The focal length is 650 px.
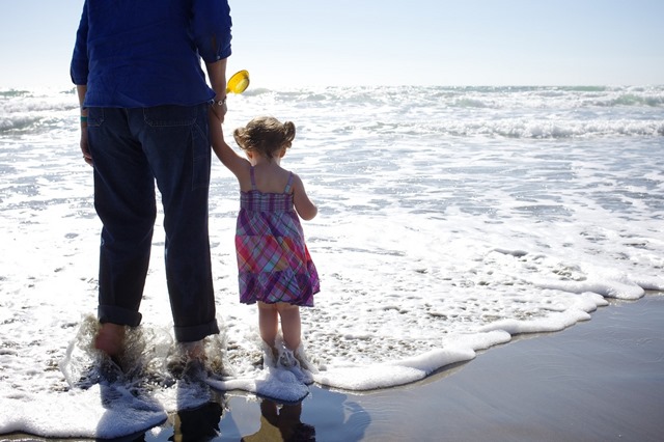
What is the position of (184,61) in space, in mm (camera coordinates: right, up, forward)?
(-571, 615, 2510)

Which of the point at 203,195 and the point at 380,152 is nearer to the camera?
the point at 203,195

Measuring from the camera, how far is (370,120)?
19.4m

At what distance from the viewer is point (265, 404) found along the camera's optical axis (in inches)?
103

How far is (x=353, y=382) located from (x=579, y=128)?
16.0 metres

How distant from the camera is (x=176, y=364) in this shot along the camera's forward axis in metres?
2.85

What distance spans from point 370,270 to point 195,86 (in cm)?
239

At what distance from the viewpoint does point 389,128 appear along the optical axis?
17.5 m

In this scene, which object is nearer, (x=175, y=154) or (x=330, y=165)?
(x=175, y=154)

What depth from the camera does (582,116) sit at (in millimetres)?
21750

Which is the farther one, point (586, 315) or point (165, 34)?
point (586, 315)

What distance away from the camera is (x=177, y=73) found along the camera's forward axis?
2500mm

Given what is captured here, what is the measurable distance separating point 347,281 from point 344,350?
1138mm

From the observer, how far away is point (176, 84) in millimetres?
2492

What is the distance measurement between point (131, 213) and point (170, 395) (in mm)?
769

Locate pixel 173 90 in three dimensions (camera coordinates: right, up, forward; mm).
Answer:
(-606, 499, 2488)

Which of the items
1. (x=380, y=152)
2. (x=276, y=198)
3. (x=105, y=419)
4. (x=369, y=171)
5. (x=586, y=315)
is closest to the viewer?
(x=105, y=419)

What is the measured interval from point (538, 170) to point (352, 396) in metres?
7.73

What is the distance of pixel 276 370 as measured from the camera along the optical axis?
2.88m

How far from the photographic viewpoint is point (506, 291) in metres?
4.19

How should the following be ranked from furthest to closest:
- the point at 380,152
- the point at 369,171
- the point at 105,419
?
the point at 380,152, the point at 369,171, the point at 105,419

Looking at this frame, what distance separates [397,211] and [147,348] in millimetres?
4097

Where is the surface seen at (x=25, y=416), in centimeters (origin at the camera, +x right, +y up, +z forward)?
(-114, -73, 242)
